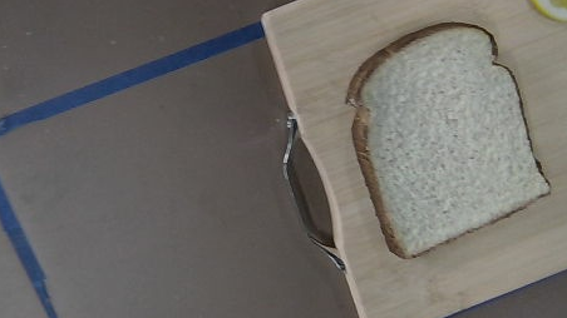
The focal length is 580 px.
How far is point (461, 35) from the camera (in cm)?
34.0
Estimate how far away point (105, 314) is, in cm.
38.5
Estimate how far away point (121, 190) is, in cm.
36.6
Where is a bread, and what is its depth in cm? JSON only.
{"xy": [447, 160], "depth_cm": 36.1}
